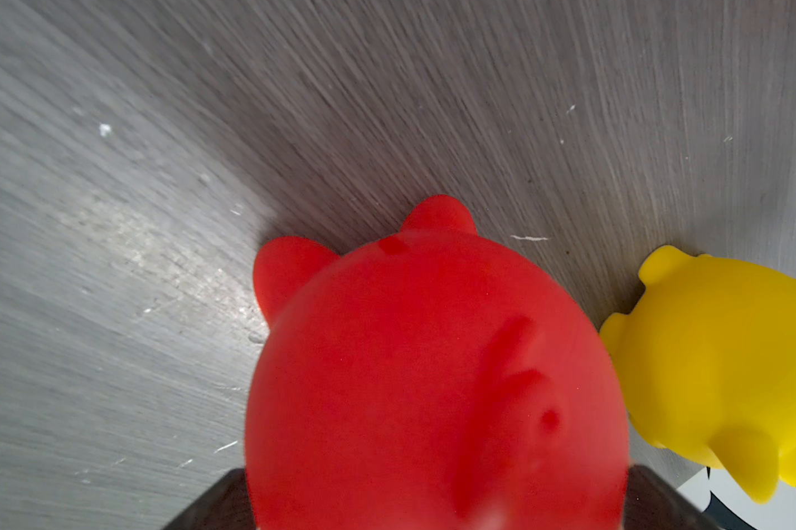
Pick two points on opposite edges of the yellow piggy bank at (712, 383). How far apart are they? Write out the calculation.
Real size ≈ 10.4 cm
Opposite edges: (679, 453), (769, 269)
Apparent size = √((769 - 679)² + (453 - 269)²) = 205 px
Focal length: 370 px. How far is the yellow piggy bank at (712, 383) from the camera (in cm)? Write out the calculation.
Distance = focal length × real size / apparent size = 370 × 10.4 / 205 = 18.8 cm
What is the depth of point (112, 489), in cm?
16.2
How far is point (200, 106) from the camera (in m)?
0.104
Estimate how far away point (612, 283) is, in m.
0.228
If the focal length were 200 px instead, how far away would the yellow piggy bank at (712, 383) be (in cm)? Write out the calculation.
Distance = focal length × real size / apparent size = 200 × 10.4 / 205 = 10.1 cm
